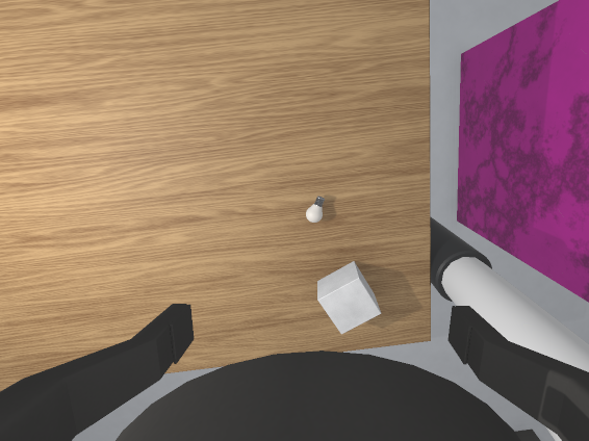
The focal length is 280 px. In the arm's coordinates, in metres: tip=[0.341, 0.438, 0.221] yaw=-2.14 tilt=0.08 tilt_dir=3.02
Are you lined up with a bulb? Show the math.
Bulb: pixel (315, 210)
Spot straight below the gripper: (317, 188)
Offset right in the image ≈ -0.002 m
Offset up in the image ≈ -0.028 m
Image right, in the arm's axes = (cos(yaw), sin(yaw)) = (cos(-2.14), sin(-2.14)) = (-0.539, -0.842)
Image up, in the arm's axes = (-sin(yaw), cos(yaw)) = (0.842, -0.539)
Move = offset right × image right + offset up × image up = -0.002 × (-0.539, -0.842) + (-0.028) × (0.842, -0.539) = (-0.022, 0.017) m
Target = tip + move = (0.341, 0.438) + (-0.022, 0.017) = (0.319, 0.455) m
Distance to move = √((-0.022)² + 0.017²) = 0.028 m
Lined up (within 0.02 m)? 0.028 ≥ 0.02, so no
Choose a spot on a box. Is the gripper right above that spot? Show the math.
Box: pixel (347, 297)
Spot straight below the gripper: (317, 188)
Offset right in the image ≈ 0.042 m
Offset up in the image ≈ -0.145 m
Image right, in the arm's axes = (cos(yaw), sin(yaw)) = (cos(-2.14), sin(-2.14)) = (-0.539, -0.842)
Image up, in the arm's axes = (-sin(yaw), cos(yaw)) = (0.842, -0.539)
Move = offset right × image right + offset up × image up = 0.042 × (-0.539, -0.842) + (-0.145) × (0.842, -0.539) = (-0.145, 0.043) m
Target = tip + move = (0.341, 0.438) + (-0.145, 0.043) = (0.196, 0.481) m
Distance to move = √((-0.145)² + 0.043²) = 0.151 m
Lined up (within 0.02 m)? 0.151 ≥ 0.02, so no
